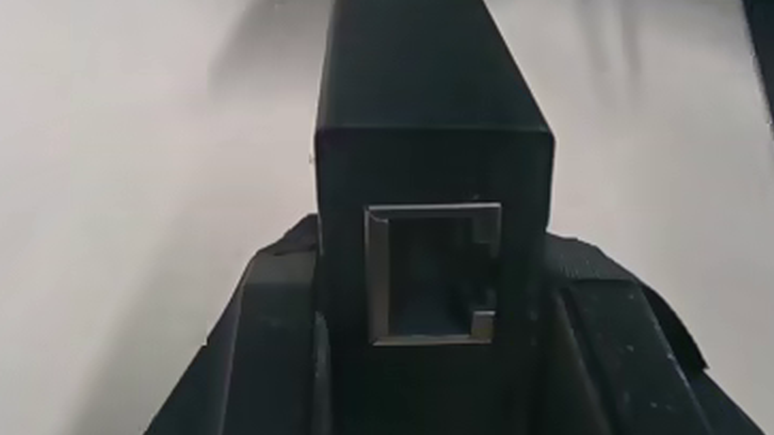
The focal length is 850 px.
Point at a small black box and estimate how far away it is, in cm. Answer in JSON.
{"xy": [429, 218], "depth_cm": 7.2}
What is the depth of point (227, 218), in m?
0.20
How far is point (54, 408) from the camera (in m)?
0.15
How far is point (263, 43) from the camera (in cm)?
26.2
